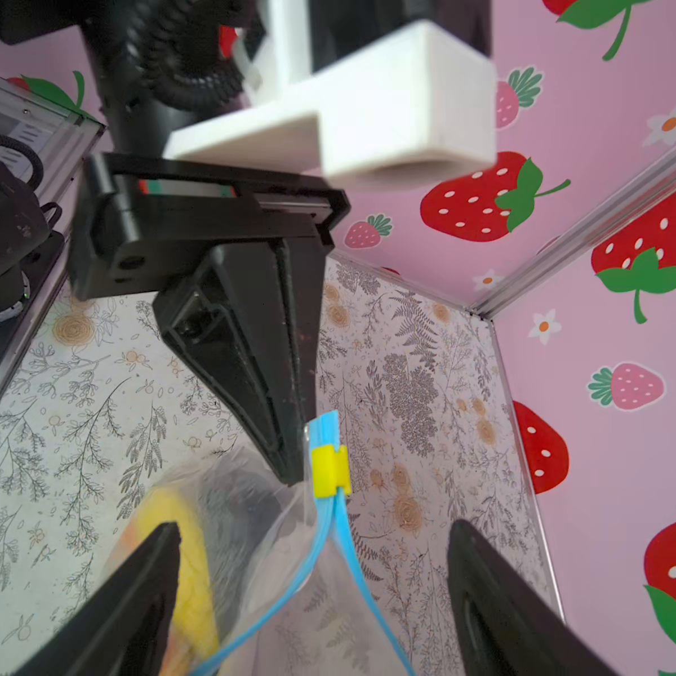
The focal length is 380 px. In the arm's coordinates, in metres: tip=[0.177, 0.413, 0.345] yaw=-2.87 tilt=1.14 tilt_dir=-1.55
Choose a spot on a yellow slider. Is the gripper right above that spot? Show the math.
Yellow slider: pixel (329, 466)
Where the gripper would land: (135, 594)
Gap right in the picture ≈ 0.012 m
Gap up in the picture ≈ 0.022 m
Picture right, in the arm's axes = (cos(yaw), sin(yaw)) = (cos(-2.87), sin(-2.87)) = (-0.963, -0.268)
Picture up, in the arm's axes = (-sin(yaw), cos(yaw)) = (0.268, -0.963)
Move = gap right × picture right + gap up × picture up = 0.012 × (-0.963, -0.268) + 0.022 × (0.268, -0.963) = (-0.006, -0.024) m
Goal = tip + move = (0.177, 0.413) + (-0.006, -0.024) = (0.171, 0.389) m
Length of the move = √((-0.006)² + (-0.024)²) = 0.025 m
Lined up (within 0.02 m)? 0.025 ≥ 0.02, so no
